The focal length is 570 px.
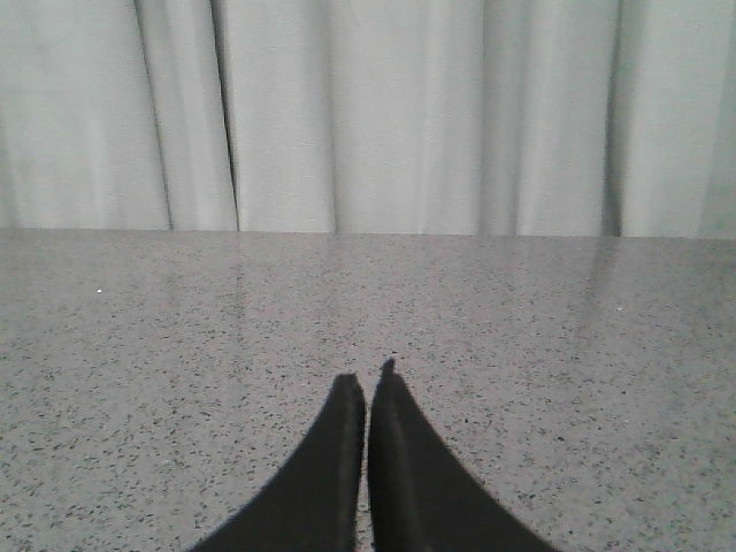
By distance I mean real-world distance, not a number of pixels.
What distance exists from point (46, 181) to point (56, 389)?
0.375 metres

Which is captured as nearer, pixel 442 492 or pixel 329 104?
pixel 442 492

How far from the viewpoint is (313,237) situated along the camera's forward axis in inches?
23.76

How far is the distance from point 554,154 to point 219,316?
0.385 m

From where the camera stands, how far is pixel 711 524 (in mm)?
228

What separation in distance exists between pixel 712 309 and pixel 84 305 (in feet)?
1.553

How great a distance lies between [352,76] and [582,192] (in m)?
0.277

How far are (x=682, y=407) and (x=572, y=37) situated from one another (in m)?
0.382

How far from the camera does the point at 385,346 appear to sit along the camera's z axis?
0.369 metres

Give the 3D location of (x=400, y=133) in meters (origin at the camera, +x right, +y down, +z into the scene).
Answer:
(0.034, -0.127, 0.603)

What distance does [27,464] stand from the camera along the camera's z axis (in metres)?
0.260

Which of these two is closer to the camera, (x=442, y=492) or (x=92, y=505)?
(x=442, y=492)

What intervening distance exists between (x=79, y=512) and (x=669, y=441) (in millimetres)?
269

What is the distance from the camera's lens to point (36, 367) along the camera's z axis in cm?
34.3

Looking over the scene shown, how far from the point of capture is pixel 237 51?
0.560 m

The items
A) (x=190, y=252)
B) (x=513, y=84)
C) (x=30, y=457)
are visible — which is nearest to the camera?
(x=30, y=457)

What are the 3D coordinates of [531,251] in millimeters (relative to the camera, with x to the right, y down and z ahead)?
(162, -2, 565)

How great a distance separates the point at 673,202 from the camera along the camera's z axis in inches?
24.10

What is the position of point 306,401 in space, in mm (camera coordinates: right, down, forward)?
(-34, 81, 308)

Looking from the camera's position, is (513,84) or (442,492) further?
(513,84)

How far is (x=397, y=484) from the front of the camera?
0.075 m

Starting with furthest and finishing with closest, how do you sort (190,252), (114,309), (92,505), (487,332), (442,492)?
(190,252), (114,309), (487,332), (92,505), (442,492)

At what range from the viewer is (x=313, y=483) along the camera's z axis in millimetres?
74
